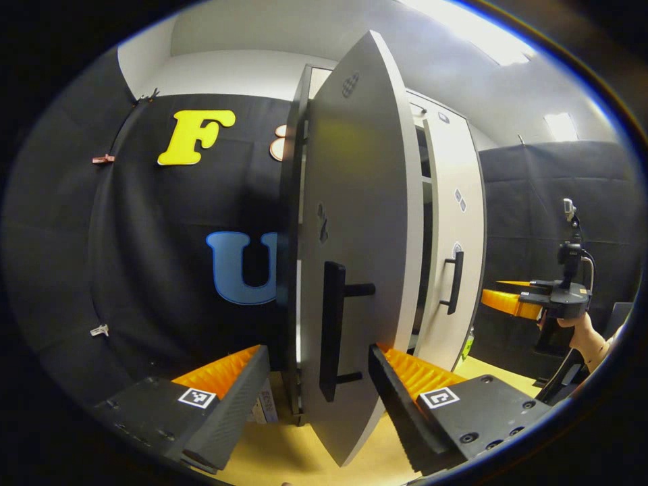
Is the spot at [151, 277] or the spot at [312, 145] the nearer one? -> spot at [312, 145]
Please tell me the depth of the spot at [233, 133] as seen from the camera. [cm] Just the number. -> 73.7
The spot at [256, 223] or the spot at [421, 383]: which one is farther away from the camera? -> spot at [256, 223]
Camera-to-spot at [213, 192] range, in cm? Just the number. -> 72.6
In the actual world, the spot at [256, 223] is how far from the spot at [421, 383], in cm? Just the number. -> 82.0
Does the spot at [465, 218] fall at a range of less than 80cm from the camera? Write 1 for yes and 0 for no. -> 1
